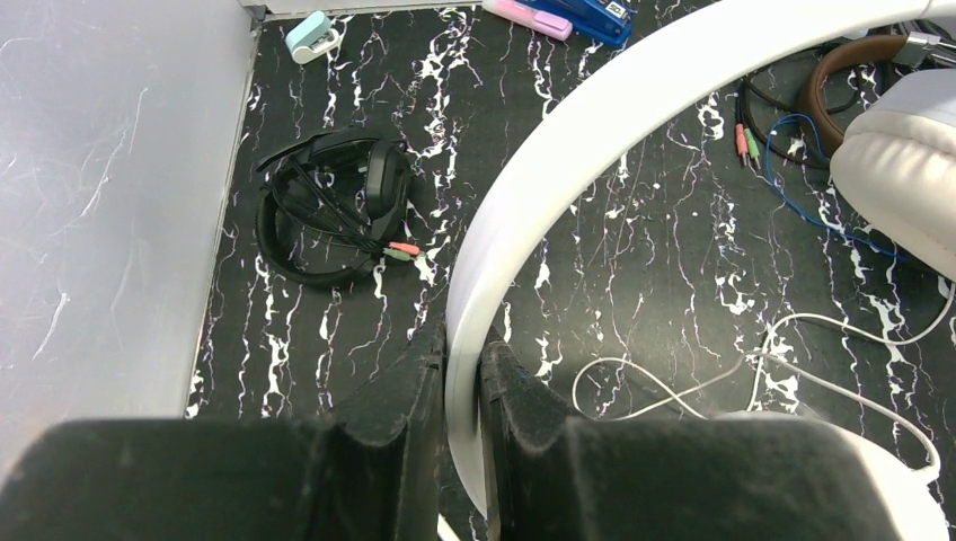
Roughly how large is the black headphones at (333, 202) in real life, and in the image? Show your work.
Physical size ≈ 16.1 cm
Opposite edges: (328, 132), (339, 284)
Size in pixels = √((339 - 328)² + (284 - 132)²) = 152 px
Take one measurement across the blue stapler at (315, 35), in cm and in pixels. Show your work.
Physical size ≈ 6.0 cm
Opposite edges: (288, 49), (331, 28)
Size in pixels = √((331 - 288)² + (49 - 28)²) = 48 px
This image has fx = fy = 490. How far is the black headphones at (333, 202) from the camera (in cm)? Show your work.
Distance = focal length × physical size / size in pixels = 490 × 16.1 / 152 = 51.9 cm
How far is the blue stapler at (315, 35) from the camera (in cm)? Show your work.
Distance = focal length × physical size / size in pixels = 490 × 6.0 / 48 = 61.2 cm
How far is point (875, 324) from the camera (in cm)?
44.9
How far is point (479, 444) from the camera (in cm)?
12.6
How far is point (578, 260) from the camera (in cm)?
50.9
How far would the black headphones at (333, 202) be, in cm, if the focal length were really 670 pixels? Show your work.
Distance = focal length × physical size / size in pixels = 670 × 16.1 / 152 = 71.0 cm
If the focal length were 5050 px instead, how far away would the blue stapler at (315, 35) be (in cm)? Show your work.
Distance = focal length × physical size / size in pixels = 5050 × 6.0 / 48 = 631.2 cm
